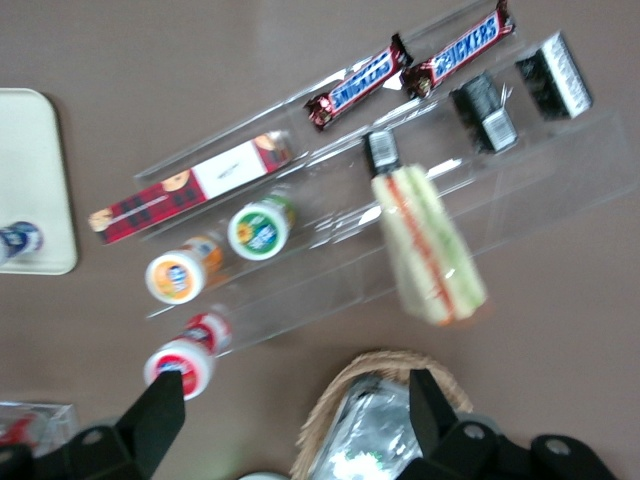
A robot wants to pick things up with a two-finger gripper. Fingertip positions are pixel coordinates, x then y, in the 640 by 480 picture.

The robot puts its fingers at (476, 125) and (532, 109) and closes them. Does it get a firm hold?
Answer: No

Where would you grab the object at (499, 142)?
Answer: [[457, 132], [506, 105]]

